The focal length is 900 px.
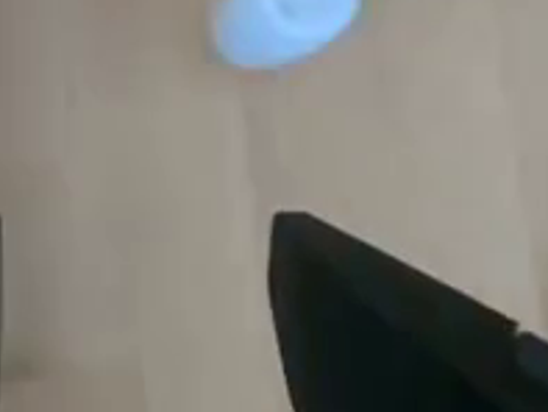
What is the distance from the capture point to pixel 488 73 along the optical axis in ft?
1.129

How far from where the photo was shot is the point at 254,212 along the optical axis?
12.72 inches

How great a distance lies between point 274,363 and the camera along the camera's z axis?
0.325 metres

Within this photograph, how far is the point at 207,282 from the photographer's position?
1.047 ft

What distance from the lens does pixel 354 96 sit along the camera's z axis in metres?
0.332

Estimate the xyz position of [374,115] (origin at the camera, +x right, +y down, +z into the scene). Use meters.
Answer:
(0.033, -0.032, 0.334)

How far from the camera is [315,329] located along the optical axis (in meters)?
0.097

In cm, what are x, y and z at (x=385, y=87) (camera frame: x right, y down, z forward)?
(3.7, -4.2, 33.5)

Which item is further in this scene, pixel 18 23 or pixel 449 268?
pixel 449 268

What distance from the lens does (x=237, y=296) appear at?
32.2cm

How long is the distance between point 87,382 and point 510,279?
0.151m

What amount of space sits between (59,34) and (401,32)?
121mm

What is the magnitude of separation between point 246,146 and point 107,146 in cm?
4.9

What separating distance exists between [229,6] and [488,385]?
239 millimetres

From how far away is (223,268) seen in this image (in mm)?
321

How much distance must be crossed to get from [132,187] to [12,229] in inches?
1.73

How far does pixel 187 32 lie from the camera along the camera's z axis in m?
0.316

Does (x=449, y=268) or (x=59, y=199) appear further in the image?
(x=449, y=268)

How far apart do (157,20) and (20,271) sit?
10.0 cm

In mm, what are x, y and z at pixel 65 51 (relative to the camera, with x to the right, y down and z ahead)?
(-72, -54, 305)
